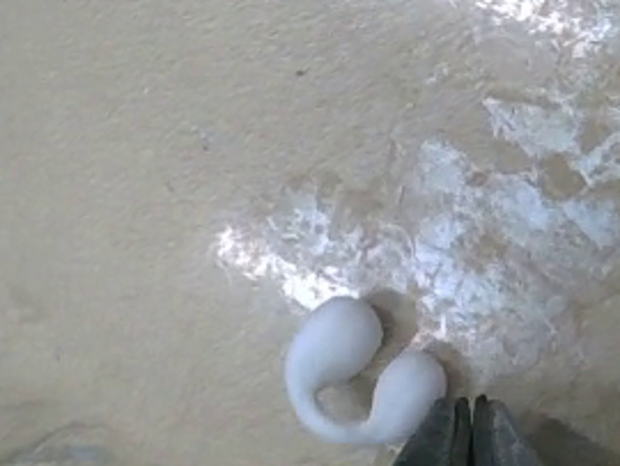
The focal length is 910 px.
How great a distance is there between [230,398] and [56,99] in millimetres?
69

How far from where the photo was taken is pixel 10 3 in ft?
0.653

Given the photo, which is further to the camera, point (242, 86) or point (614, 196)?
point (242, 86)

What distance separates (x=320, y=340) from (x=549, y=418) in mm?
42

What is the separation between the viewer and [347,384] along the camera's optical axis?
0.539ft

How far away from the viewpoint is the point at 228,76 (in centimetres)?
17.6

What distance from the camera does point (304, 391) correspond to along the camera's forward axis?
163 millimetres

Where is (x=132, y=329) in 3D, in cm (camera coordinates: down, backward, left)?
(1.9, -18.6, 3.4)

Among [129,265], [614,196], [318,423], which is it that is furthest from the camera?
[129,265]

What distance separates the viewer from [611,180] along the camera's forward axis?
143 millimetres

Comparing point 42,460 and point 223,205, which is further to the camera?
point 42,460

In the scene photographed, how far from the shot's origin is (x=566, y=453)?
0.146 m

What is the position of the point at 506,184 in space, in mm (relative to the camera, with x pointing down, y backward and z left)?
(-8, -151, -33)

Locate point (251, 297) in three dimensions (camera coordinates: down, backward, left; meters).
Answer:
(0.012, -0.174, 0.010)

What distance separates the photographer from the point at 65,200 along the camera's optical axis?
19.3cm

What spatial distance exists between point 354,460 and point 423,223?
45 millimetres

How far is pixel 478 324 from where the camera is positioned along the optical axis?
0.502ft

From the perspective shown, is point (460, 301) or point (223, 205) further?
point (223, 205)

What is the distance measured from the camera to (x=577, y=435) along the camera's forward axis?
14.5 cm

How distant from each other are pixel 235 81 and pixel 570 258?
0.071 m

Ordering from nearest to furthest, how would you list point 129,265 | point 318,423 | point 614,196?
point 614,196, point 318,423, point 129,265

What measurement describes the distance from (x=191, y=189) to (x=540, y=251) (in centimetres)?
6.9

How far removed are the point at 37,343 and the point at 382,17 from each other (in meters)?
0.098
